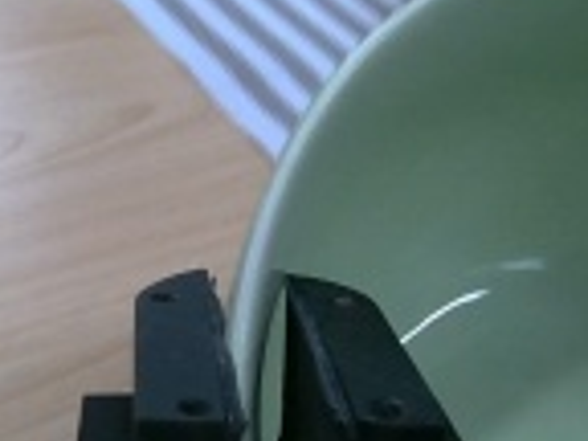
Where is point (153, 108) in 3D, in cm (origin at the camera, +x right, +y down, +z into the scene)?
(-5.2, -4.0, 32.1)

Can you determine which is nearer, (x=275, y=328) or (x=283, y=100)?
(x=275, y=328)

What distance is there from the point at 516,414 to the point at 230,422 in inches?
3.67

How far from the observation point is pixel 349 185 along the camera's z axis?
12.1 cm

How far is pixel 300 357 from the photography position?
0.089 metres

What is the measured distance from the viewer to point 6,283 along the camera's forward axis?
242 mm

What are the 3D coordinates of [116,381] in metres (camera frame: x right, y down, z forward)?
(-0.046, 0.042, 0.224)

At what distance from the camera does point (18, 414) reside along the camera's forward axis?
0.210 meters

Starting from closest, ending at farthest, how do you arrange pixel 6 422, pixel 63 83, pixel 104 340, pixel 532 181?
pixel 532 181 → pixel 6 422 → pixel 104 340 → pixel 63 83

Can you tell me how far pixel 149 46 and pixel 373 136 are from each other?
9.83 inches

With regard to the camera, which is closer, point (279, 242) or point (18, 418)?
point (279, 242)

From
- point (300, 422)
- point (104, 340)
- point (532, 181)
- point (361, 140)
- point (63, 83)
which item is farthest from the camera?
point (63, 83)

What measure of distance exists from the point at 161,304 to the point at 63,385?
0.447 ft

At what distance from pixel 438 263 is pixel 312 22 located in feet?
0.858

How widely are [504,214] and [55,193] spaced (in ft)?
0.548

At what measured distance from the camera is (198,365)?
82 millimetres

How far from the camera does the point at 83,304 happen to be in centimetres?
24.2

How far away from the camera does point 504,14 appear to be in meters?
0.118

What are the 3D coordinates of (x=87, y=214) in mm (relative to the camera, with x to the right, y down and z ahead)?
(-64, -2, 271)

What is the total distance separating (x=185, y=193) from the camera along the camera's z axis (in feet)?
0.946

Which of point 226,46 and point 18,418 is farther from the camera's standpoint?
point 226,46

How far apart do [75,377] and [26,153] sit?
0.318 feet

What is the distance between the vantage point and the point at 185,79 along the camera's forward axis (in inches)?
13.35
